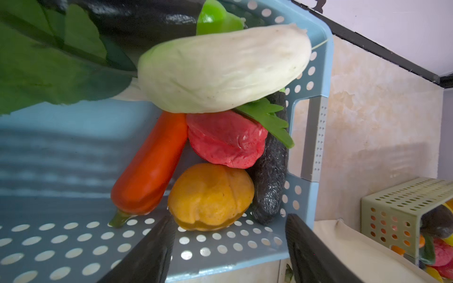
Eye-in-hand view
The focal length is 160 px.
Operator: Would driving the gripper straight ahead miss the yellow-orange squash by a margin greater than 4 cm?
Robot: No.
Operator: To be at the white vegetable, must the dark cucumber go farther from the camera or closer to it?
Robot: closer
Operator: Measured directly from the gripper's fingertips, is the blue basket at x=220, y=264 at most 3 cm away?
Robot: No.
